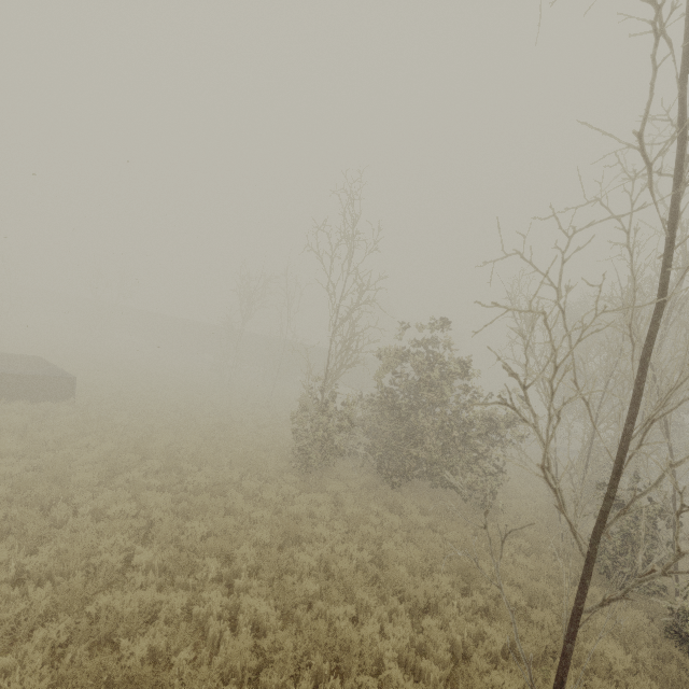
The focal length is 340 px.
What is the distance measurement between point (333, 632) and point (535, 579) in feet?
20.9

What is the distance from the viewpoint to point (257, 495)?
11.4 m

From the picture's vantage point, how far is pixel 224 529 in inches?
331

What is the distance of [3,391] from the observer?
14.5 m

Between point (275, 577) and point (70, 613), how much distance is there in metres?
3.66

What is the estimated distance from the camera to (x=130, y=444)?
11898mm

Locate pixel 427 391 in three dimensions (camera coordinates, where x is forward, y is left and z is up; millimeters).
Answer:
(12125, -2937, -1648)

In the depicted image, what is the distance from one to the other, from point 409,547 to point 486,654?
11.1 ft

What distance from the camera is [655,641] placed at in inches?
318

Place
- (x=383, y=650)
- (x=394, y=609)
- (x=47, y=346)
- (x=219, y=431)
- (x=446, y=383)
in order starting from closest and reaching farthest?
(x=383, y=650) < (x=394, y=609) < (x=446, y=383) < (x=219, y=431) < (x=47, y=346)

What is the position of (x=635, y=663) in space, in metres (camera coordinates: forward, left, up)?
(7.00, -5.91, -6.48)

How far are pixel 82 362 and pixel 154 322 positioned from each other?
2083 centimetres

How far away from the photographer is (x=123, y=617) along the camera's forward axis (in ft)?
18.8

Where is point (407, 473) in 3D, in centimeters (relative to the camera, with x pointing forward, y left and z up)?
(1263, -231, -472)

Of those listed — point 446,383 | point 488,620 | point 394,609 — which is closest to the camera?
point 394,609

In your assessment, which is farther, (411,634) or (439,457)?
(439,457)

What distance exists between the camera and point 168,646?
5285 millimetres

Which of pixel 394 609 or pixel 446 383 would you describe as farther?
pixel 446 383

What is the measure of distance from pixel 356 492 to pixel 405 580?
485 cm

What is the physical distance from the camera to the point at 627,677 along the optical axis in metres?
6.55

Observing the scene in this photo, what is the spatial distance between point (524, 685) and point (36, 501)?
10.7 meters

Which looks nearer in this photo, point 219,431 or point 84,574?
point 84,574

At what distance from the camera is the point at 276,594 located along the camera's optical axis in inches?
260
